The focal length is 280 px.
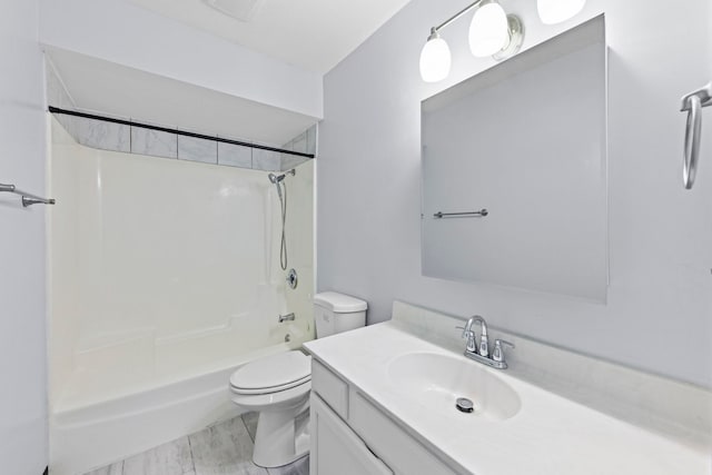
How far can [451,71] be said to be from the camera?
117 centimetres

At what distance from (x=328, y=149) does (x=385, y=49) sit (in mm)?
697

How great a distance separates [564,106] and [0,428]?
205cm

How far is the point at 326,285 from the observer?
199 cm

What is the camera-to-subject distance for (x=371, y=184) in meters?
1.58

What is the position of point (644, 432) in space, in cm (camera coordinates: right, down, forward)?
(64, 43, 62)

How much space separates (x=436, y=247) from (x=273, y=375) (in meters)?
1.07

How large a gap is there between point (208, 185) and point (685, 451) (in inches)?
109

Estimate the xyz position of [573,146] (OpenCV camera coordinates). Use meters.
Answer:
(0.64, -0.27, 0.82)

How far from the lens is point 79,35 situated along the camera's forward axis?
131 centimetres

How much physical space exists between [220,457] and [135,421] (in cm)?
49

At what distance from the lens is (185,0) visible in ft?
4.52

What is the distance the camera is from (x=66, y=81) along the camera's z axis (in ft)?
5.09

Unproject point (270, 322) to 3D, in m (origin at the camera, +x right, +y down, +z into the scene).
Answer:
(-0.76, 0.76, 2.52)

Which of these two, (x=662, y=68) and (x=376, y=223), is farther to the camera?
(x=376, y=223)

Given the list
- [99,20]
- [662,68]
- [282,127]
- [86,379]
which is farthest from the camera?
[282,127]

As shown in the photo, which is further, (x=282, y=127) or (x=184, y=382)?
(x=282, y=127)

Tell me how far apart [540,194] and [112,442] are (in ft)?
7.34

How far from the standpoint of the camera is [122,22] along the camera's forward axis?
1.40m

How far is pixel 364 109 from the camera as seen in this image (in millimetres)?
1634

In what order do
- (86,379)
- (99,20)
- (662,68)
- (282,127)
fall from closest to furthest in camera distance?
(662,68) → (99,20) → (86,379) → (282,127)

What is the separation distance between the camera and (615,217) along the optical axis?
2.47ft

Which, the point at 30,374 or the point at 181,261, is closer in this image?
the point at 30,374
